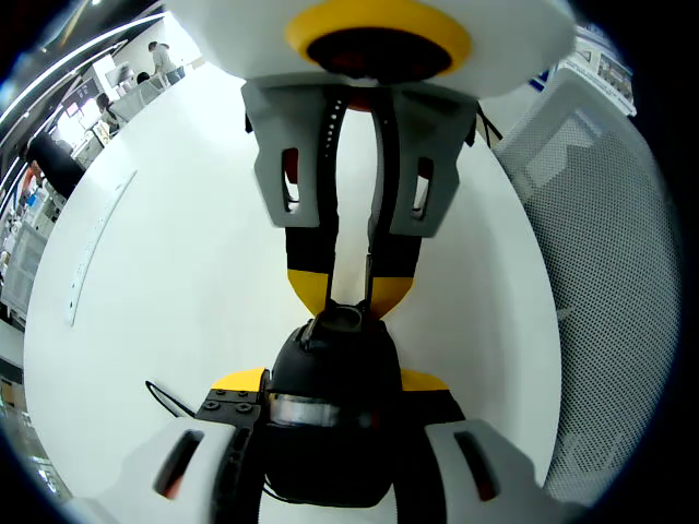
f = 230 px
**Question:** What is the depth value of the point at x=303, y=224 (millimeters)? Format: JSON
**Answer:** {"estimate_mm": 98}

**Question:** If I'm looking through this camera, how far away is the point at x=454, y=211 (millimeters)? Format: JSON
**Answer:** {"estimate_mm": 182}

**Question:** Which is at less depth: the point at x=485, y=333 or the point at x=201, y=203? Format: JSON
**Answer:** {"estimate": "point at x=485, y=333"}

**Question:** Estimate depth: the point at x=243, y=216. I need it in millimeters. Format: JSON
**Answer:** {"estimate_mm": 189}

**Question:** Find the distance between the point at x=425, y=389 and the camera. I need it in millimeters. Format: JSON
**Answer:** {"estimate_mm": 81}

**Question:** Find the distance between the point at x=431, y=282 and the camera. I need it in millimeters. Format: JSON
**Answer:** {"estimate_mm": 154}

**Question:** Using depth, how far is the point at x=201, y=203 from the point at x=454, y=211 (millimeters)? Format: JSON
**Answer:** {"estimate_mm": 247}

